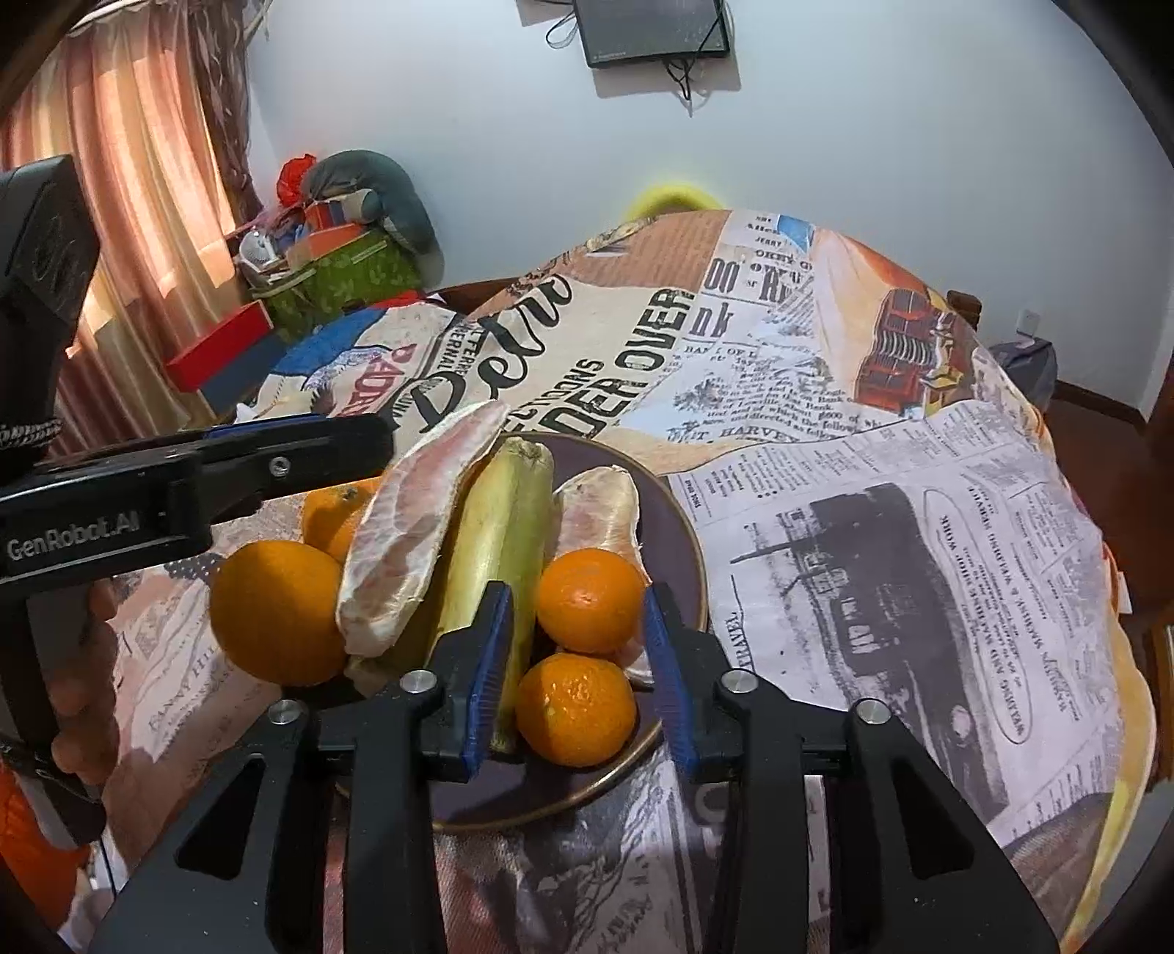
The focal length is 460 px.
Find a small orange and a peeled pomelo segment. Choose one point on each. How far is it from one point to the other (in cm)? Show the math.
Small orange: at (588, 591), depth ≈ 12.3 cm
Peeled pomelo segment: at (393, 555), depth ≈ 14.2 cm
Offset in the image plane ≈ 6.4 cm
Depth offset = 14.2 - 12.3 = 1.9 cm
Total distance = √(offset in the image plane² + depth offset²) = √(6.4² + 1.9²) = 6.7 cm
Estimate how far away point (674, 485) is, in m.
0.220
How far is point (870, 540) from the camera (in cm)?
16.9
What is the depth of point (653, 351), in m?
0.371
